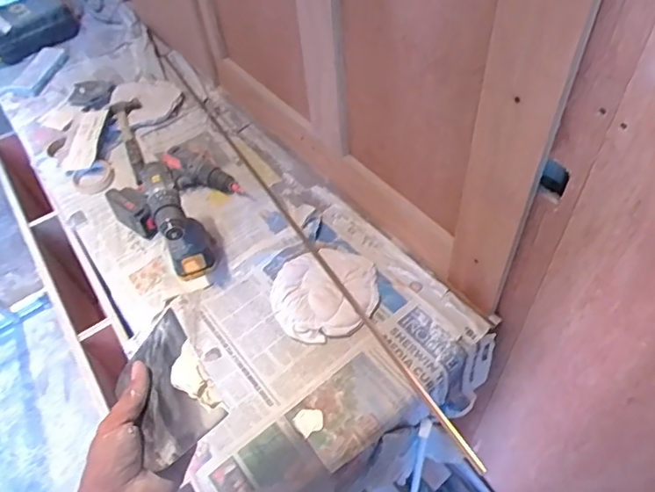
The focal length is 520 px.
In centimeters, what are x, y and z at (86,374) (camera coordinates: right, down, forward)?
(-79.0, 42.2, 169.8)

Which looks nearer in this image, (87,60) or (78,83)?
(78,83)

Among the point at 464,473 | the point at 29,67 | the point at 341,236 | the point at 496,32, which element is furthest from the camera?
the point at 29,67

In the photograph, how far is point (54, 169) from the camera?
4.119ft

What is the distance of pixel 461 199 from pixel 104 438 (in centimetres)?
58.8

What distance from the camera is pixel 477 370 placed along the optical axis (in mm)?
976

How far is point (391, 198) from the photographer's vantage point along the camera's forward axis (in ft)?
3.35

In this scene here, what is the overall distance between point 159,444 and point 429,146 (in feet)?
1.94

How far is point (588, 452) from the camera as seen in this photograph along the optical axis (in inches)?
36.51

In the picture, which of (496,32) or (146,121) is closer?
(496,32)

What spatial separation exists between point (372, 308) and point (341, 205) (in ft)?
0.87

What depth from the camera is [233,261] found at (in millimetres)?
1050

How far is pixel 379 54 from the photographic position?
0.81 metres

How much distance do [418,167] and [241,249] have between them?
1.315 ft

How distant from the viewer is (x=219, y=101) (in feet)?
4.66

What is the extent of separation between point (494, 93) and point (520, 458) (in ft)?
2.89

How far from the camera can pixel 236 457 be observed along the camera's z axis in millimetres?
800

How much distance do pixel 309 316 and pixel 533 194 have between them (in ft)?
1.43

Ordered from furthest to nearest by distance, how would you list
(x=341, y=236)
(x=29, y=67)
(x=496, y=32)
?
(x=29, y=67)
(x=341, y=236)
(x=496, y=32)

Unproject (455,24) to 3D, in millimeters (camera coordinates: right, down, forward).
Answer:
(162, -282, 658)

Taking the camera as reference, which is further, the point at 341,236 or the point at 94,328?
the point at 94,328

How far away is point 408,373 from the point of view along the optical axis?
2.848 ft

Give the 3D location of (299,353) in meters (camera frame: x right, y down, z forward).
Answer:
(-0.048, 0.187, 0.902)
